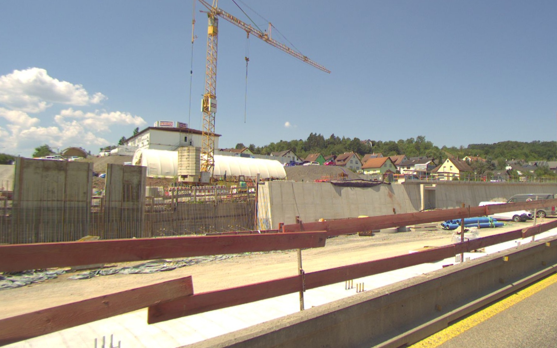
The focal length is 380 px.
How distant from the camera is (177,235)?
29.4m

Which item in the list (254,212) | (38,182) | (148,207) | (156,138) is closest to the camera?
(38,182)

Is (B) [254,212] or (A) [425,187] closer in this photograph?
(B) [254,212]

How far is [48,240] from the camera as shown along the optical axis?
25.0m

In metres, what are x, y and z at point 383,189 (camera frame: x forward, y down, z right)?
(42.94, 1.71, 11.98)

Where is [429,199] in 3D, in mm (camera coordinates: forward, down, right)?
(49189, 3278, 19843)

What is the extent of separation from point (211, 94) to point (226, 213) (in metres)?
18.7

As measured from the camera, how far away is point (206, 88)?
157 feet

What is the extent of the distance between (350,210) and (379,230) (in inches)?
394

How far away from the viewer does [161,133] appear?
79300mm

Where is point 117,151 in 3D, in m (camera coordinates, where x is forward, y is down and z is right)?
(72.02, -3.98, -29.31)

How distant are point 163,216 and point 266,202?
8.43m

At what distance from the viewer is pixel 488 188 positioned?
6031 cm

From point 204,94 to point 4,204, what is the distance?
26.5m

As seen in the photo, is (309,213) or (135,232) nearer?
(135,232)

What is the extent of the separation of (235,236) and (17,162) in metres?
14.3

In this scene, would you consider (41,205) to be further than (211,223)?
No

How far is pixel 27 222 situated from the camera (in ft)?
80.1

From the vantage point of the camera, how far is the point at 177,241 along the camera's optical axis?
2621 centimetres

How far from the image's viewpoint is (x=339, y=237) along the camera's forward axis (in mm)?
23992

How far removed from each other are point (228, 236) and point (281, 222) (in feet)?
16.2

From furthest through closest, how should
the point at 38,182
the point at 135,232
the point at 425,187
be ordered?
the point at 425,187 > the point at 135,232 > the point at 38,182

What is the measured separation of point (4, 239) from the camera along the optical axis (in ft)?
81.3
